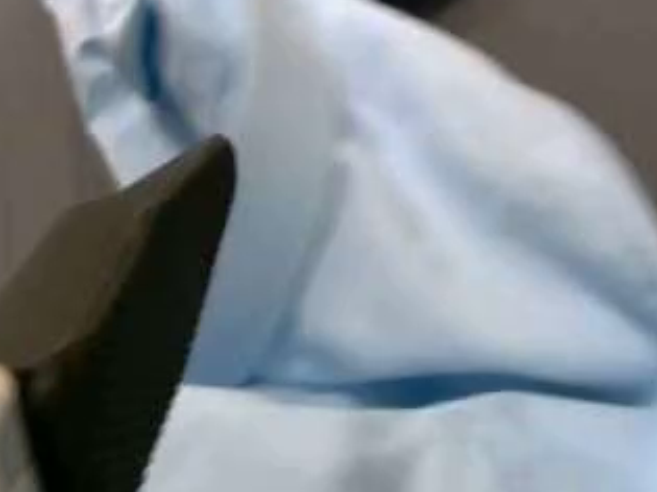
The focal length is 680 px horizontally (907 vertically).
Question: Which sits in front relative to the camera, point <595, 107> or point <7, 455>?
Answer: Point <7, 455>.

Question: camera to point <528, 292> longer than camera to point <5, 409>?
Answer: Yes.

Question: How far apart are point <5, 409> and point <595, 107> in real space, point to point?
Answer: Approximately 13.7 inches.

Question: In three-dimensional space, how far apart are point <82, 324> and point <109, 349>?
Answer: Approximately 0.2 inches.

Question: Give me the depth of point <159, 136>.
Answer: Approximately 14.3 inches.

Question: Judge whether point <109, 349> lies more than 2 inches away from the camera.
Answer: Yes.

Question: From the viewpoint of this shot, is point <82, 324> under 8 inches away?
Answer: Yes.

